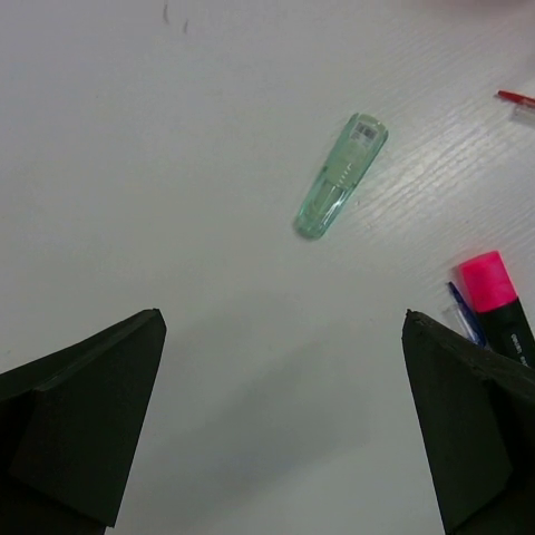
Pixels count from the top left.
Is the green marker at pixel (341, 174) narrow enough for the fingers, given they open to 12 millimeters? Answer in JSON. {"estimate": false}
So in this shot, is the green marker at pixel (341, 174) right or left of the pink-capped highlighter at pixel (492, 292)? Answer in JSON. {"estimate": "left"}
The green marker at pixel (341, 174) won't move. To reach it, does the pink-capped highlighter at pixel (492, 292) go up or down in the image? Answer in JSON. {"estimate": "up"}
